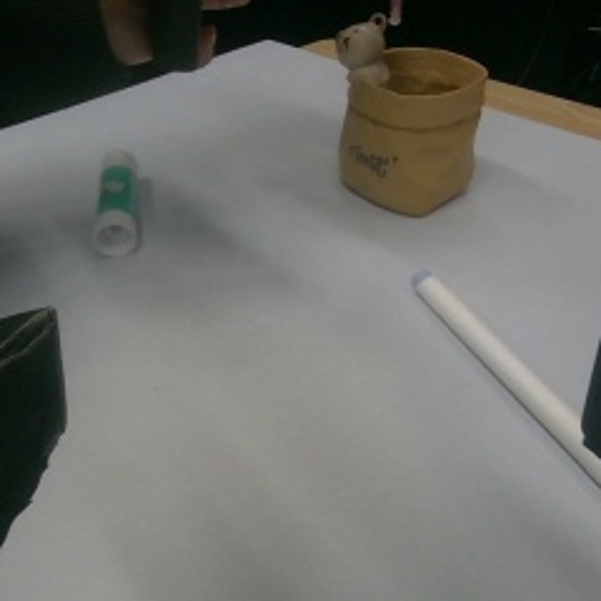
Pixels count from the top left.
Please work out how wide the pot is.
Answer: ~0.076 m
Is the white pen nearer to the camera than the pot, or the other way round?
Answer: The white pen
